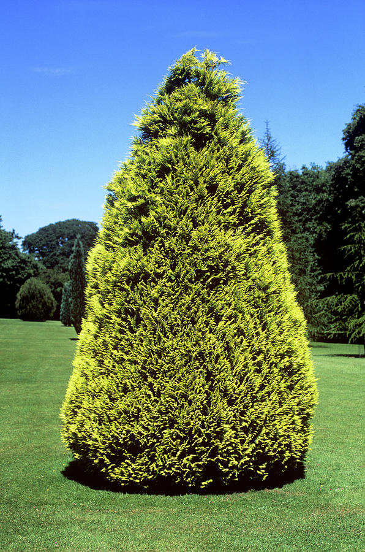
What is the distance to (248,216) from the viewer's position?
19.7 ft

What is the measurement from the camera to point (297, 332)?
19.6ft

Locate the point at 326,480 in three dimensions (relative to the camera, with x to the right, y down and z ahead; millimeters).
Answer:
(1926, 2739, 6066)

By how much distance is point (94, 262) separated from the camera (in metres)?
6.25

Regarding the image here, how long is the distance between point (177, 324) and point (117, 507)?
2.14 m

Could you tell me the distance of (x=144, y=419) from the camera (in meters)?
5.29

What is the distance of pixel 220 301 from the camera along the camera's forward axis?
555 cm

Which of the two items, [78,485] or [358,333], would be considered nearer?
[78,485]

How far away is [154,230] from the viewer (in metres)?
5.70

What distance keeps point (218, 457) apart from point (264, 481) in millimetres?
1117

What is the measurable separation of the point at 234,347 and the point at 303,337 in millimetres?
1107

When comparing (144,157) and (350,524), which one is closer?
(350,524)

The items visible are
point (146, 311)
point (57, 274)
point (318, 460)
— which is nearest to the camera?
point (146, 311)

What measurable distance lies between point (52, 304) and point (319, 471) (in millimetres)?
52820

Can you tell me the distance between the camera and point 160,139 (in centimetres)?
593

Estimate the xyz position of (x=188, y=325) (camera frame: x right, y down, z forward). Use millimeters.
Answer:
(70, 601, 5445)

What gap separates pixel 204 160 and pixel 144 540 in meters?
4.30

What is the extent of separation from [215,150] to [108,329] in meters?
2.67

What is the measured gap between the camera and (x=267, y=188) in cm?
624

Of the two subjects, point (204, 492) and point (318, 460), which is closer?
point (204, 492)

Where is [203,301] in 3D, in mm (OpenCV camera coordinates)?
(252, 313, 5562)

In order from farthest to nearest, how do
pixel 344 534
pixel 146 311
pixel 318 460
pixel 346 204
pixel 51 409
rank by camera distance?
pixel 346 204 > pixel 51 409 > pixel 318 460 > pixel 146 311 > pixel 344 534

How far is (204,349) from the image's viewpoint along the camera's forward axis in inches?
212
